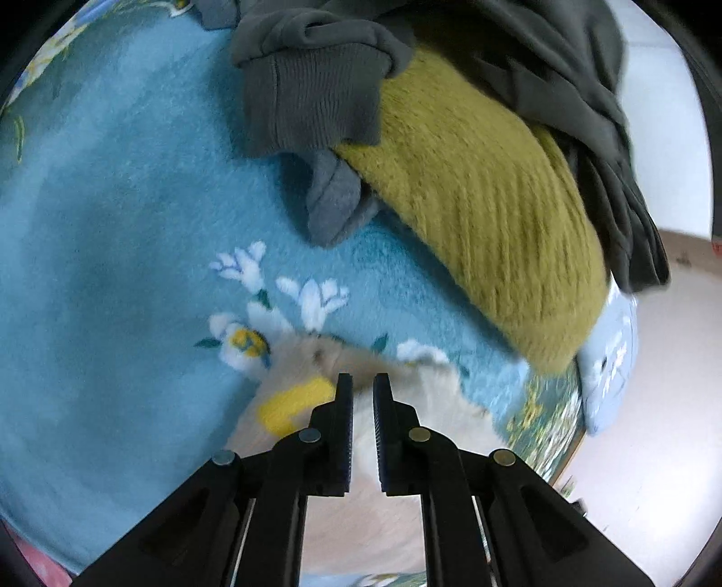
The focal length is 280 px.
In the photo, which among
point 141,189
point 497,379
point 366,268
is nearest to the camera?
point 141,189

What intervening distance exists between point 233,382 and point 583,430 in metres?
0.919

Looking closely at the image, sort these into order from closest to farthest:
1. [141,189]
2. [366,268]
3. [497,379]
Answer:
[141,189] → [366,268] → [497,379]

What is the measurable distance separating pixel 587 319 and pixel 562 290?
0.197ft

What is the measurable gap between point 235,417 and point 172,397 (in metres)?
0.050

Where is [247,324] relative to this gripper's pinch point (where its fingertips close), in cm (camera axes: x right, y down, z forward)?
(-7.5, -2.4, 4.5)

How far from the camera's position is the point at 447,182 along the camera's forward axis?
15.3cm

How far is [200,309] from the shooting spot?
0.524 ft

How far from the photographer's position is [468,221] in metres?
0.165

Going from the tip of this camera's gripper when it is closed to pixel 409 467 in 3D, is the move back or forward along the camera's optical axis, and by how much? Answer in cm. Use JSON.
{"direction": "back", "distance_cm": 6.1}

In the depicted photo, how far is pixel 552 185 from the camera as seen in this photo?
0.151 m

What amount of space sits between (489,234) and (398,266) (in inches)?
3.01

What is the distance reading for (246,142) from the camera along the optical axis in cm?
15.2

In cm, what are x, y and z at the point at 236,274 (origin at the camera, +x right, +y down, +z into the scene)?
(-8.0, -2.2, 16.6)

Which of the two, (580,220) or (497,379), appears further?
(497,379)

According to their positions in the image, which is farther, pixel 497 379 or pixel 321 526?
pixel 497 379

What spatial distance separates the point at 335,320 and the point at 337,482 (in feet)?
0.453

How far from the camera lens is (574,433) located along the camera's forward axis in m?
0.546

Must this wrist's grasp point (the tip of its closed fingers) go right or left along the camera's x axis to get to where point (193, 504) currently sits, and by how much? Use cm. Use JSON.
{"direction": "left", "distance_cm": 4.1}

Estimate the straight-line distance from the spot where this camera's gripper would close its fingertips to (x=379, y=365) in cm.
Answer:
6.2

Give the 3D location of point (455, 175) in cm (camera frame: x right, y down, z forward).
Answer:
(5.9, -8.2, 15.1)

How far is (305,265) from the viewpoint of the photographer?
0.187 m

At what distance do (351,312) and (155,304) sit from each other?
139mm

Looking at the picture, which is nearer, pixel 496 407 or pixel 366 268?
pixel 366 268

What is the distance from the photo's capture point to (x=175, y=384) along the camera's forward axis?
0.157 meters

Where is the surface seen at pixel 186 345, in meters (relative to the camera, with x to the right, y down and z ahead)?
(-0.116, 0.025, 0.158)

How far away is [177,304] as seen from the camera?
0.498 feet
